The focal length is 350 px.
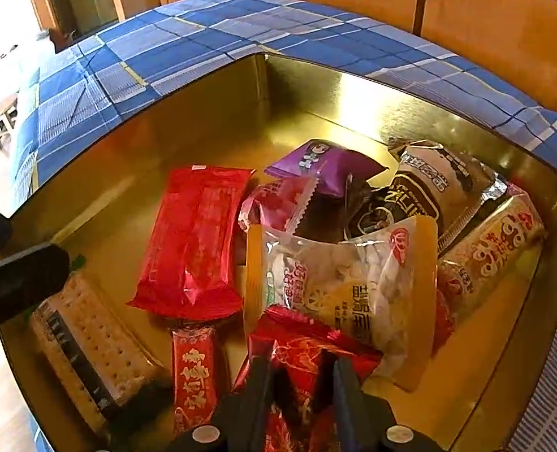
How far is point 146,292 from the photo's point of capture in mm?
173

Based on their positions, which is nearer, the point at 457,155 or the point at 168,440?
the point at 168,440

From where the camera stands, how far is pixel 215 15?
0.581 m

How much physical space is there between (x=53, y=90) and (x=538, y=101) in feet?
2.379

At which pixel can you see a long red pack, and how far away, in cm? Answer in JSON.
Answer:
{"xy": [195, 242], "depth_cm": 18.8}

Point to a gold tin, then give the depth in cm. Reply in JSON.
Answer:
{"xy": [111, 152], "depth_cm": 23.1}

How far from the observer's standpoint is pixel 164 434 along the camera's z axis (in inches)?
5.47

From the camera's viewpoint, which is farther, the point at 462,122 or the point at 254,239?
the point at 462,122

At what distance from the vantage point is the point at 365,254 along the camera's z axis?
0.487 ft

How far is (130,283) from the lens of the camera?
200mm

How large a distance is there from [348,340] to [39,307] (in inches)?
6.84

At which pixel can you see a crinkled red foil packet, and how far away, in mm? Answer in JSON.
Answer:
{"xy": [303, 350], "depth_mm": 116}

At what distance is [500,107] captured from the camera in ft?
0.978

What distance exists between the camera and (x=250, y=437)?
0.240 feet

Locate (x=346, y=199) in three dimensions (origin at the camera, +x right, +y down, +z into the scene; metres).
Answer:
(0.037, -0.015, 0.189)

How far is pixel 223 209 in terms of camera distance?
7.92 inches

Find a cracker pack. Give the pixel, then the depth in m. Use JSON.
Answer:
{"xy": [82, 343], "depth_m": 0.152}

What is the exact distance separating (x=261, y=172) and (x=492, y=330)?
7.28 inches

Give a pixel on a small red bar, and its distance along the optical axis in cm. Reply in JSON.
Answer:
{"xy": [195, 378], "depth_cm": 14.0}

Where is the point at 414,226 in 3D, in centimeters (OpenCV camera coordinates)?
(6.0, -0.1, 14.6)

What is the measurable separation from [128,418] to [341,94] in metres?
0.258

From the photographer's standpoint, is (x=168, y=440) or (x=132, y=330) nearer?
(x=168, y=440)
